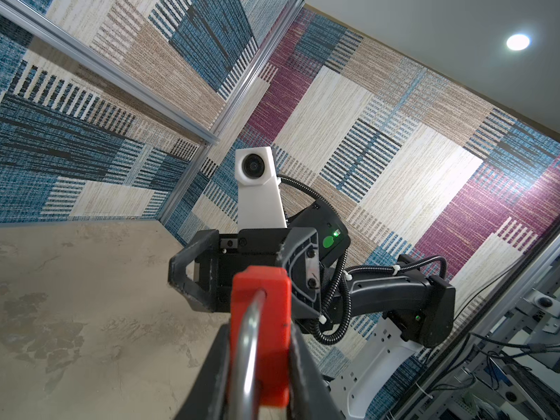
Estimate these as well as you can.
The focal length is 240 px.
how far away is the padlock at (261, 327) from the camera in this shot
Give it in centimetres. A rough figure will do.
8 centimetres
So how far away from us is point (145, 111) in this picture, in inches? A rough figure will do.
24 inches
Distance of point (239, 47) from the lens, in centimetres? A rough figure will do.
74 centimetres
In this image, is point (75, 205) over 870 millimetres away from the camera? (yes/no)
no
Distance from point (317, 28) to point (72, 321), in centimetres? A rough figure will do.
103 centimetres
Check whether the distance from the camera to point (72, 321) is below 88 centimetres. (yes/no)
yes
